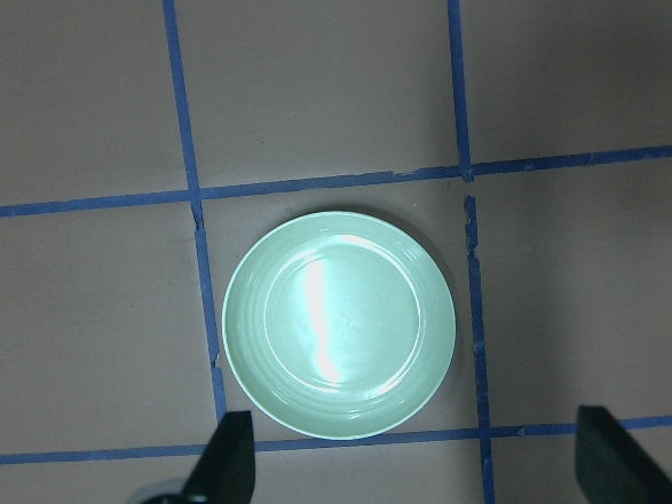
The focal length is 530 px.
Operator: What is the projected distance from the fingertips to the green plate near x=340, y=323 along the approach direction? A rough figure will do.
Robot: Around 0.32 m to go.
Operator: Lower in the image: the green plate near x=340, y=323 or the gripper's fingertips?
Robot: The gripper's fingertips are lower in the image.
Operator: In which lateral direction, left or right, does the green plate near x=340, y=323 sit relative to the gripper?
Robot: Going by the photo, left.
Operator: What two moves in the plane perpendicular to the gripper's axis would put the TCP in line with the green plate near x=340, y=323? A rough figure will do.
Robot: Shift 0.04 m to the left and 0.06 m down.
